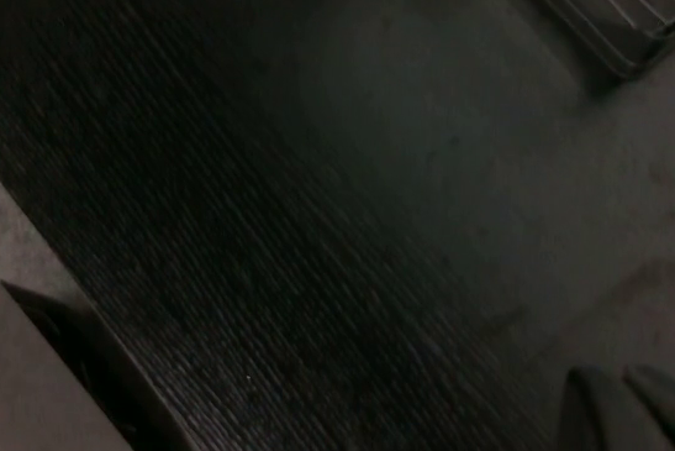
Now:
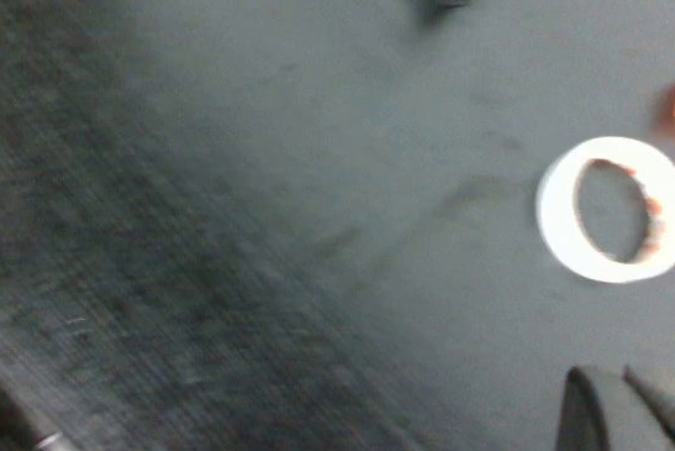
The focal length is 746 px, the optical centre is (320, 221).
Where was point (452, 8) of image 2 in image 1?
[625, 81]
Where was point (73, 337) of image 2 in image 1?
[243, 395]
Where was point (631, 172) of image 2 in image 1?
out of view
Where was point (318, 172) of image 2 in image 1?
[484, 247]
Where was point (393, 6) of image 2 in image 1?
[567, 82]
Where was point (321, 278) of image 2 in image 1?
[483, 356]
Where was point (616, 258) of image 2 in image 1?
out of view
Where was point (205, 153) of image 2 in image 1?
[372, 224]
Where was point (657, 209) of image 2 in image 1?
out of view
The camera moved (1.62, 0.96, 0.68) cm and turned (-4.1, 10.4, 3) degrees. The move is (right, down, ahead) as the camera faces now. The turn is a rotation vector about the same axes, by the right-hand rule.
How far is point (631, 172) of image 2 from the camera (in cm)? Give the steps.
Match in image 1: out of view, so can't triangulate
Estimated depth: about 52.2 cm
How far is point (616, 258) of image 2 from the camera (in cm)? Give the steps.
Match in image 1: out of view, so can't triangulate
Estimated depth: about 50.7 cm
